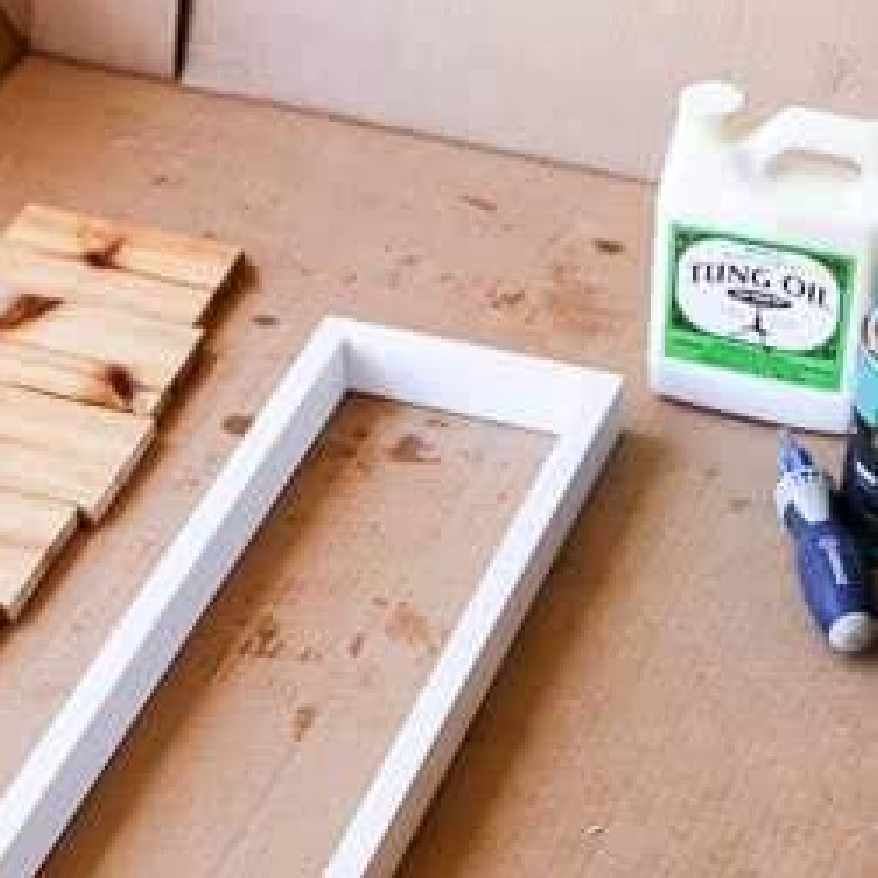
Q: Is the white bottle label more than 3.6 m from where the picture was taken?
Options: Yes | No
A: No
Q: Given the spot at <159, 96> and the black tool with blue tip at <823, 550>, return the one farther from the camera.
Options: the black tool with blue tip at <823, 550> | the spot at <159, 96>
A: the spot at <159, 96>
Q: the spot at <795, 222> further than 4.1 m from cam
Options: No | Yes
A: No
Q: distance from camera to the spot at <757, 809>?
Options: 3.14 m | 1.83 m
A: 1.83 m
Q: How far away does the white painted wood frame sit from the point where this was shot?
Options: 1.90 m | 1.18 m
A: 1.90 m
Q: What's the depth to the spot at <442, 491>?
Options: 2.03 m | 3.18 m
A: 2.03 m
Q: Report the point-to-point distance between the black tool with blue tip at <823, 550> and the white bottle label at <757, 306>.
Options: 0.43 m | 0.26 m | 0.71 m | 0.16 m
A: 0.16 m
